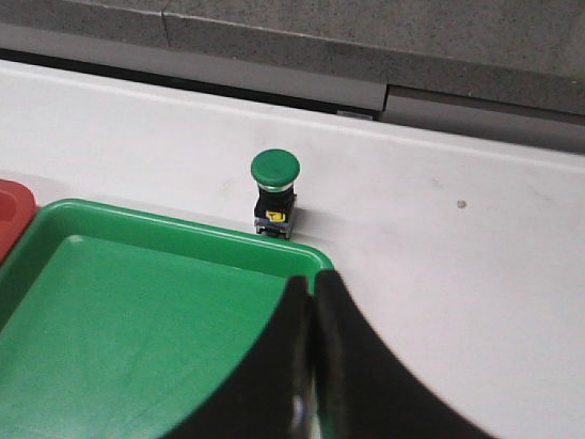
Pushed sideways the short way to the frame's border, which border does the green tray located at x=117, y=313 hit, left or right?
left
Imagine arms parked at each side of the frame. Which arm, right or left, would need to stretch less to reach the green tray located at x=117, y=313?
left
